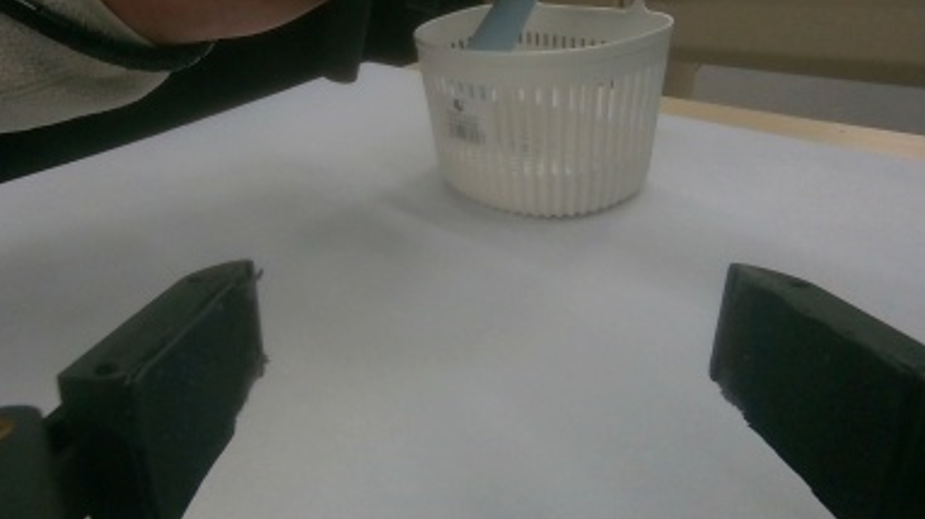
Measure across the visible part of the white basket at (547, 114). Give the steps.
Actual size ≈ 13.9 cm
Opposite edges: (427, 113), (662, 79)
Size in the image = √((662 − 427)² + (113 − 79)²) = 237 px
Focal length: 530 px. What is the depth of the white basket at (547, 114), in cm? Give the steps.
Distance from the camera = focal length × actual size / size in the image = 530 × 13.9 / 237 = 31.1 cm
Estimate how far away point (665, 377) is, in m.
0.215
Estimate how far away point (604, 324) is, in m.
0.244
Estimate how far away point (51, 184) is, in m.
0.438
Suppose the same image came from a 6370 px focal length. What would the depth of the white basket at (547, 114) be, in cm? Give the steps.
Distance from the camera = focal length × actual size / size in the image = 6370 × 13.9 / 237 = 373.6 cm
